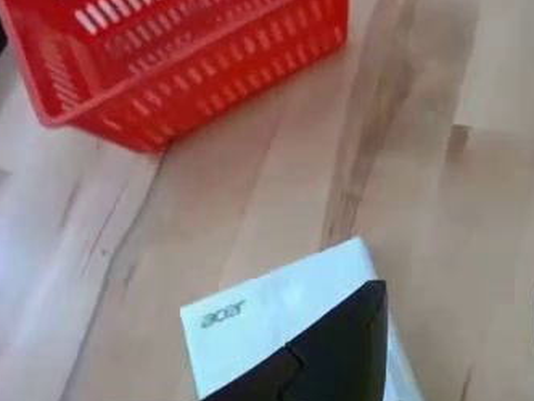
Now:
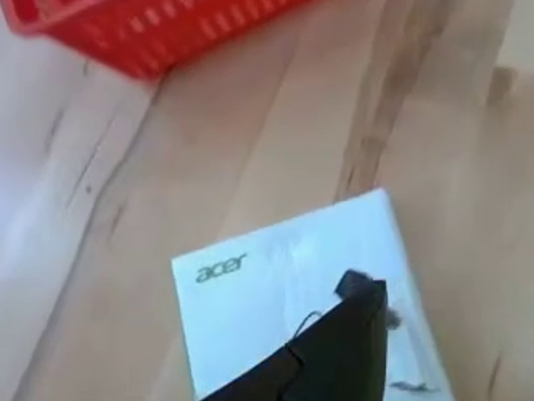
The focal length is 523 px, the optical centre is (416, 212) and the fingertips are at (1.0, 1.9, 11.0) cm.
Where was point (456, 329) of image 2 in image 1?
[428, 352]
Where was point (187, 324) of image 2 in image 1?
[195, 364]
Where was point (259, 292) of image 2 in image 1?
[258, 332]
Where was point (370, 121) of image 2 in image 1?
[347, 178]
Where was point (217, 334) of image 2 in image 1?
[223, 371]
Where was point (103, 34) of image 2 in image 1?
[117, 119]
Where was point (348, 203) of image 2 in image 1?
[330, 251]
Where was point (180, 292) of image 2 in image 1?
[189, 336]
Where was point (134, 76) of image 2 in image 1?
[141, 151]
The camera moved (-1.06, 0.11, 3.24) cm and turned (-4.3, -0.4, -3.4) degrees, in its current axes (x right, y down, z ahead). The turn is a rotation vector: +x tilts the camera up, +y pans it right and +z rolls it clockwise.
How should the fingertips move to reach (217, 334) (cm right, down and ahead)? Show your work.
In image 1: (223, 371)
Lens distortion: small, but the shift is too small to rely on once the turn is undone
Estimated depth ≈ 18.1 cm
Right of the camera = (x − centre x) × depth ÷ focal length = (217 − 416) × 18.1 ÷ 523 = -6.9 cm
Down from the camera = (y − centre y) × depth ÷ focal length = (334 − 212) × 18.1 ÷ 523 = 4.2 cm
From the fingertips = (right, down, depth) − fingertips = (-6.9, 4.2, 18.1) − (1.0, 1.9, 11.0) = (-7.9, 2.3, 7.1) cm
Between the fingers? no
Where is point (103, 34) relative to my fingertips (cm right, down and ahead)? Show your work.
In image 1: (117, 119)
Lens distortion: small
With the camera's turn undone = (117, 119) rotated by (4.3, 0.4, 3.4) degrees = (124, 61)
Disparity in y = 61 − 34 = 27 px
Pixels from centre = 61 − 212 = -151 px
Depth = (focal length × move down − pixels from centre × move ahead) ÷ disparity = (523 × 0.11 − (-151) × 3.24) ÷ 27 = (57.53 − (-489.24)) ÷ 27 = 546.77 ÷ 27 = 20.3 cm
Right of the camera ≈ -12.3 cm
Down from the camera ≈ -7.0 cm
From the fingertips = (right, down, depth) − fingertips = (-12.3, -7.0, 20.3) − (1.0, 1.9, 11.0) = (-13.3, -8.9, 9.3) cm
Between the fingers? no
